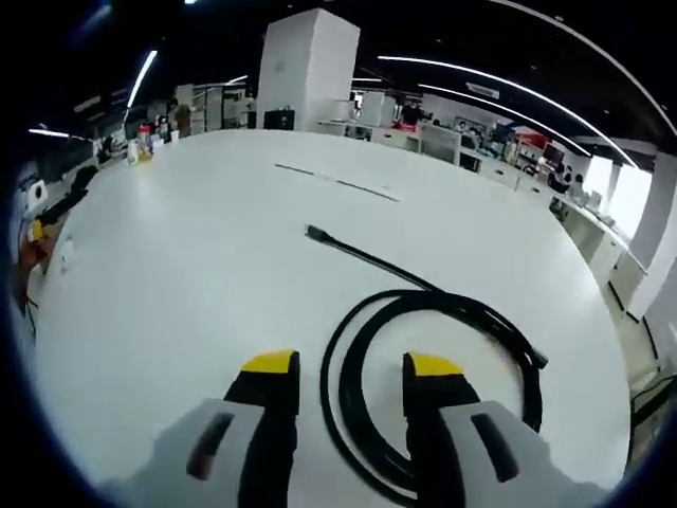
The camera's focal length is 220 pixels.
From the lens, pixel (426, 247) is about 9.4 in away.
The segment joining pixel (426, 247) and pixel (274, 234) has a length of 6.5 in.
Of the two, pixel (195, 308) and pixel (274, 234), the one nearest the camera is pixel (195, 308).
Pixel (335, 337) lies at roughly 5.4 in from the camera.
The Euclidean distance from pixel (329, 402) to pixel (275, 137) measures 42.9 in.
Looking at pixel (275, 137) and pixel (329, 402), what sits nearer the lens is pixel (329, 402).
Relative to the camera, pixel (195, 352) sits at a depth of 4.3 in.
